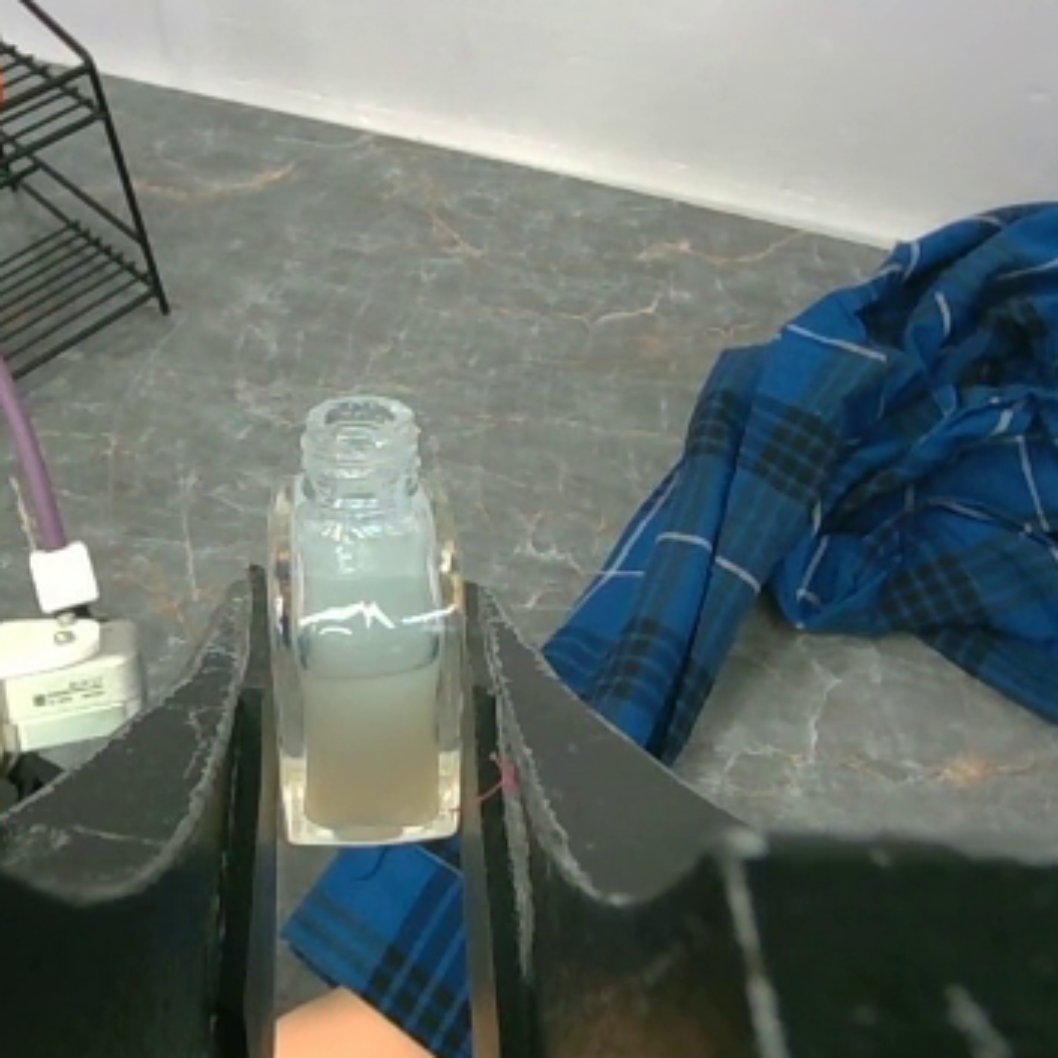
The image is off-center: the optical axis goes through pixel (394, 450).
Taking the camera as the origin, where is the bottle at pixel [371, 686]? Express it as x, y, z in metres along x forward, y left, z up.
[0.125, 0.002, -0.025]

